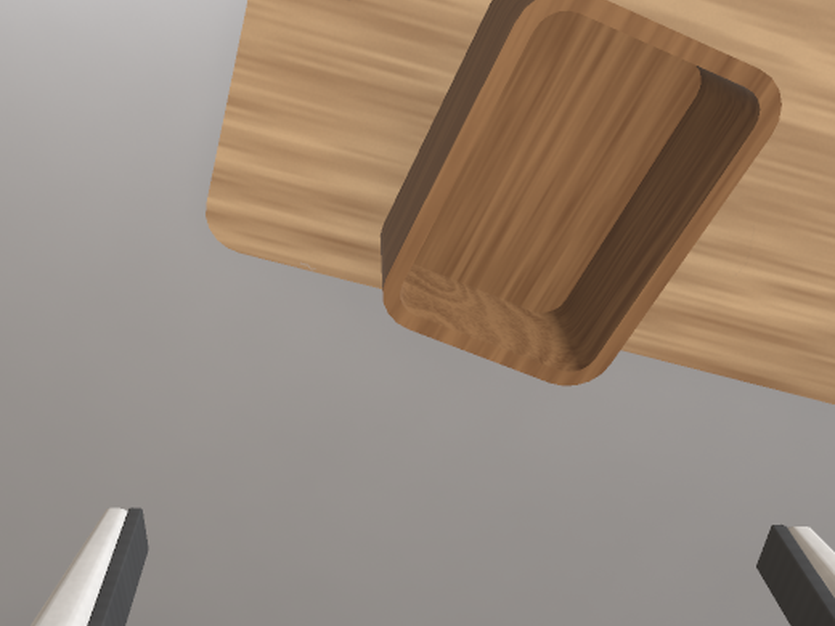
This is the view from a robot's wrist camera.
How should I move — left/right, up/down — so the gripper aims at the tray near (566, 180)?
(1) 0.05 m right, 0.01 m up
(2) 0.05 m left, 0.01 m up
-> (1) 0.05 m right, 0.01 m up
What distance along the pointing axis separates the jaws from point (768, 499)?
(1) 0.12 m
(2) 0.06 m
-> (1) 0.12 m
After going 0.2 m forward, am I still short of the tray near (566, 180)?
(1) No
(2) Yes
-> (1) No
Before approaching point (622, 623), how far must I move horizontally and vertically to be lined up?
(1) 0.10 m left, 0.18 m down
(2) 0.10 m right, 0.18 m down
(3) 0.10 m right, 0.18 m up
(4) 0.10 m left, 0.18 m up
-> (2) 0.10 m right, 0.18 m down
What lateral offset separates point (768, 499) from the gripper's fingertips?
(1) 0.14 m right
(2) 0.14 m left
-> (1) 0.14 m right
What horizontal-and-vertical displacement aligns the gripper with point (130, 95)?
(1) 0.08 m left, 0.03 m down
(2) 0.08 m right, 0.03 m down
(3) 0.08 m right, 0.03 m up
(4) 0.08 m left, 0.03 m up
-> (4) 0.08 m left, 0.03 m up
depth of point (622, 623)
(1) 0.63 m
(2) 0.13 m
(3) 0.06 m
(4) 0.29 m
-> (4) 0.29 m
